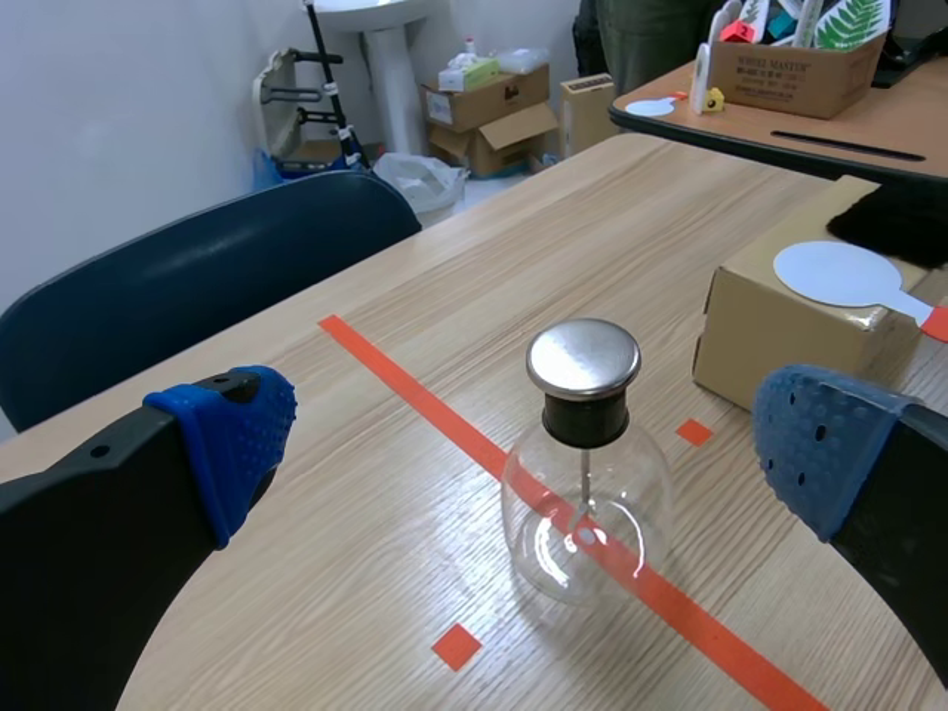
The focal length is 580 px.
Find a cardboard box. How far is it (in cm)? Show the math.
Pixel: (791, 80)
Endpoints: (795, 48), (798, 113)
Span in the image = sqrt((798 - 795)^2 + (113 - 48)^2) = 65 px
Physical span: about 8.1 cm
Distance = focal length * physical span / span in the image = 580 * 8.1 / 65 = 72.3 cm
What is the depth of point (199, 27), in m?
1.708
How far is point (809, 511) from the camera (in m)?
0.095
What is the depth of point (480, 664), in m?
0.307
